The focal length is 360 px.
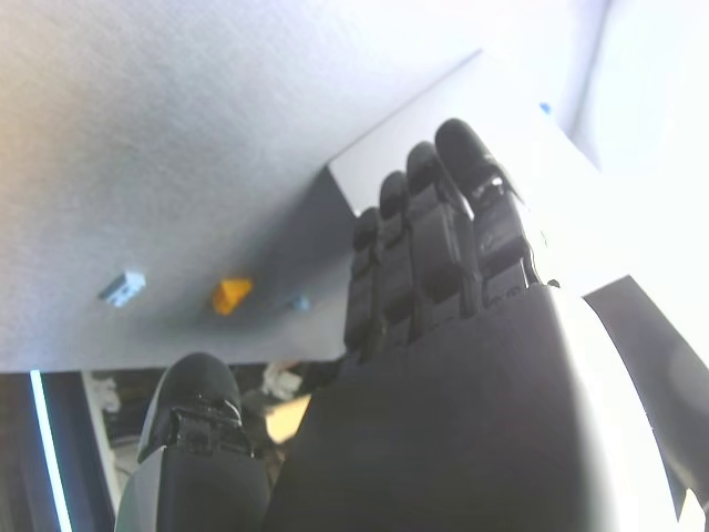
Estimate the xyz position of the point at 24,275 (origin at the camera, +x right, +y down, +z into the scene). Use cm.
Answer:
(-23.5, -0.5, 23.7)

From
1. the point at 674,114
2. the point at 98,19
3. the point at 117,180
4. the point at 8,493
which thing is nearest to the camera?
the point at 98,19

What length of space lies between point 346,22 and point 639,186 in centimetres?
36.8

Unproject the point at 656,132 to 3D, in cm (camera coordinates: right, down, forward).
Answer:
(25.3, -13.7, 32.8)

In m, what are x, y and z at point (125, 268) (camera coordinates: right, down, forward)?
(-0.195, -0.011, 0.280)

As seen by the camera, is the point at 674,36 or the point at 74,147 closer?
the point at 74,147

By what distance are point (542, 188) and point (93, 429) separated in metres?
0.72

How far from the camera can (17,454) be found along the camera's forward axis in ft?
1.50

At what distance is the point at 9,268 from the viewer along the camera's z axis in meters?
0.23

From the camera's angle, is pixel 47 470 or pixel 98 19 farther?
pixel 47 470

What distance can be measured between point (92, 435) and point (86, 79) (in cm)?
61.6

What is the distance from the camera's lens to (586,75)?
13.86 inches

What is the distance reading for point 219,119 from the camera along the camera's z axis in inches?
8.24

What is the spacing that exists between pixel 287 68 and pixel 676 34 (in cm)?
27.1

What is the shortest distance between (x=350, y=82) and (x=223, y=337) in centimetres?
37.8

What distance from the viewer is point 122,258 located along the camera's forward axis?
0.883 feet

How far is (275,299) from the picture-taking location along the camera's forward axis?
1.519ft

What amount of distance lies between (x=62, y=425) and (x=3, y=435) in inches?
3.14

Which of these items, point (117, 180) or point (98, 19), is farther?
point (117, 180)

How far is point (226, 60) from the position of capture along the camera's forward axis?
18.2 centimetres

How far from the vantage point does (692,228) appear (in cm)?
37.8

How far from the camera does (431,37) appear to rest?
229 millimetres

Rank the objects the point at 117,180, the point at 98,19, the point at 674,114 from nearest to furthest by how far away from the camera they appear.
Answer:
the point at 98,19 → the point at 117,180 → the point at 674,114
